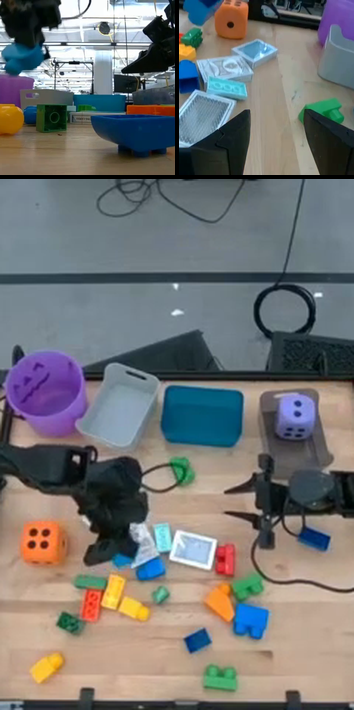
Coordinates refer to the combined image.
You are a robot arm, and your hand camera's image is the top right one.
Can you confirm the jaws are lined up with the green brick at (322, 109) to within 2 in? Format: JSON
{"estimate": false}
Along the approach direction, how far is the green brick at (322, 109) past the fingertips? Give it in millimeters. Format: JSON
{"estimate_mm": 116}
